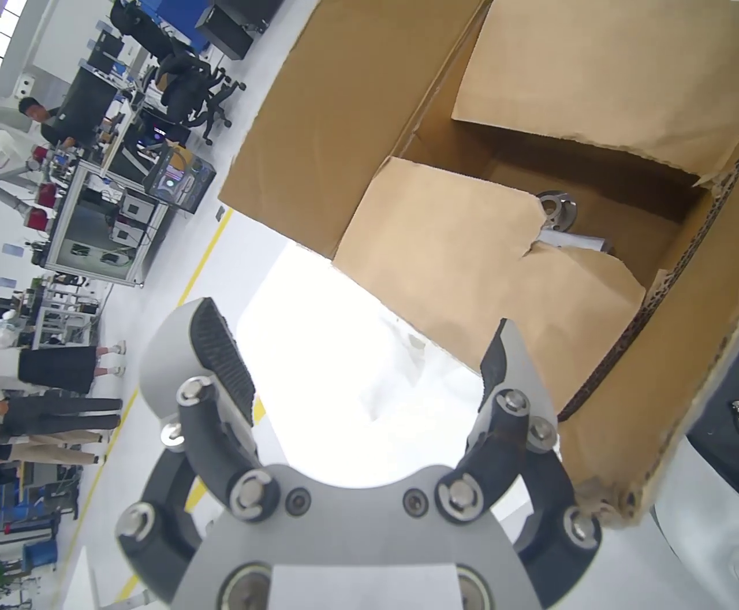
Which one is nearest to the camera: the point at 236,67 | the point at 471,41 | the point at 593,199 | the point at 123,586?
the point at 471,41

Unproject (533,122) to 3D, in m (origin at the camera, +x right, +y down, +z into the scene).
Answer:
(0.152, -0.163, 0.230)

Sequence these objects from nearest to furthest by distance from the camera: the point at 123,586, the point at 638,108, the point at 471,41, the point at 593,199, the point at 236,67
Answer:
the point at 638,108
the point at 471,41
the point at 593,199
the point at 123,586
the point at 236,67

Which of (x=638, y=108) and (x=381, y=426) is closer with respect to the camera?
(x=638, y=108)

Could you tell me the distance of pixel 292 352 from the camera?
54.2cm

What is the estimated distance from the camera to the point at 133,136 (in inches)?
95.89

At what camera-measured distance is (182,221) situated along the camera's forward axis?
2.724m

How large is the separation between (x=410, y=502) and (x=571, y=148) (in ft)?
1.383

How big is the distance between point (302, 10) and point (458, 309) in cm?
336.9

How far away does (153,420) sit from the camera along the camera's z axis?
7.405 feet

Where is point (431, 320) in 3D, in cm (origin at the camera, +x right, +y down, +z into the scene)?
(5.7, 0.9, 22.0)

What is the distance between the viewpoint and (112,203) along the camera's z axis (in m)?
2.870

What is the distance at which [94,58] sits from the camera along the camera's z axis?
10.339 ft

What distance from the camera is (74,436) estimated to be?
2638 mm

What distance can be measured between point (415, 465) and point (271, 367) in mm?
344

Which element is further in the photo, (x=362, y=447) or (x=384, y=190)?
(x=362, y=447)

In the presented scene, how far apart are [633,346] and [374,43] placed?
303 mm

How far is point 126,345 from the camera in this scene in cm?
302.5

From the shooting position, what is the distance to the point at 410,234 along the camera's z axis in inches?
9.40

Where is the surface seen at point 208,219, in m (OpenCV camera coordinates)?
(-1.315, -0.779, 2.359)

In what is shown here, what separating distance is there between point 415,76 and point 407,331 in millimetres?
296

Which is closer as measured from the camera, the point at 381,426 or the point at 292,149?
the point at 292,149

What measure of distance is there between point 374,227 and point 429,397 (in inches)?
9.13
